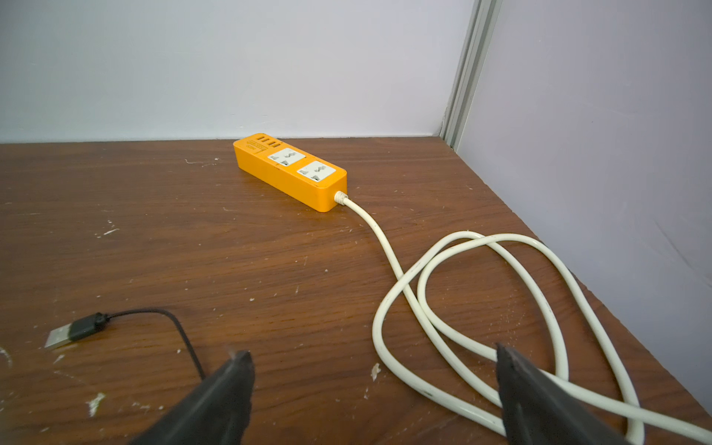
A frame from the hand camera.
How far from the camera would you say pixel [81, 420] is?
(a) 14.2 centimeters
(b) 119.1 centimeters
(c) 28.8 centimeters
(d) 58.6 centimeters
a

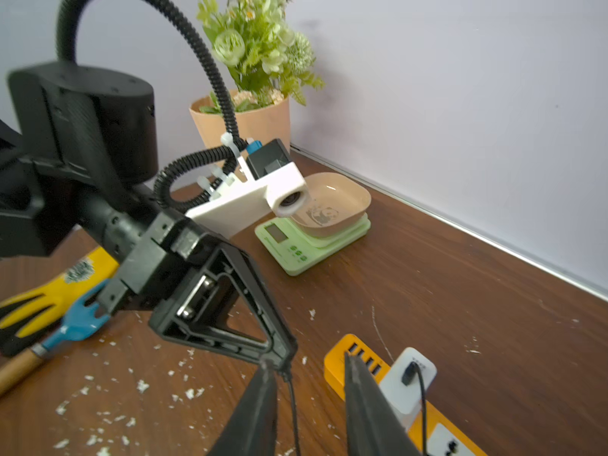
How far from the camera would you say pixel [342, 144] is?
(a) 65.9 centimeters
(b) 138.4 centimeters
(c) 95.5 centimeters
a

